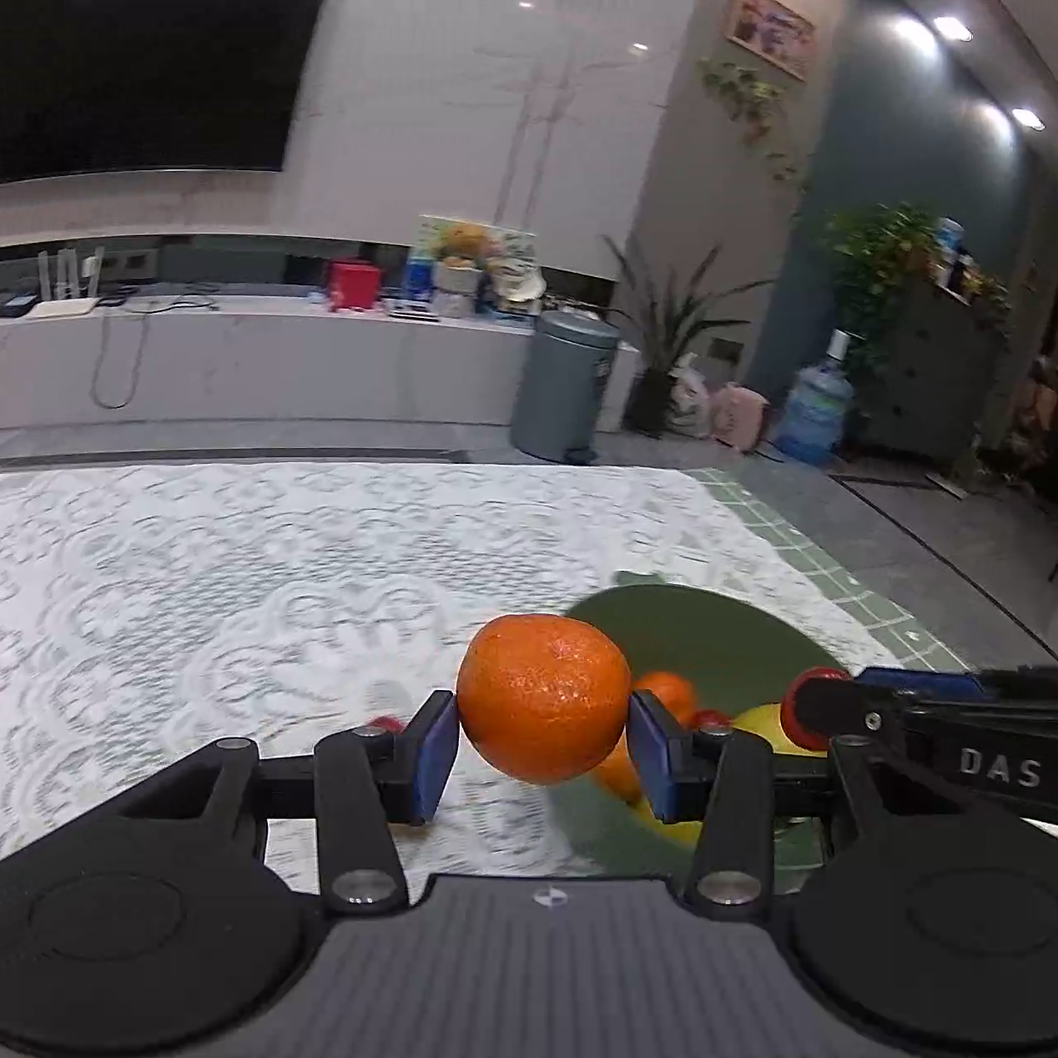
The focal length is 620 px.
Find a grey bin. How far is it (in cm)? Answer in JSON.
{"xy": [571, 355], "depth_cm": 165.3}
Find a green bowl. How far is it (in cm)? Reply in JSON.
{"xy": [743, 657], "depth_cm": 37.5}
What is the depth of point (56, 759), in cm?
23.7
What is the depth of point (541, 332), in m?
1.67
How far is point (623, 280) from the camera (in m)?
2.08
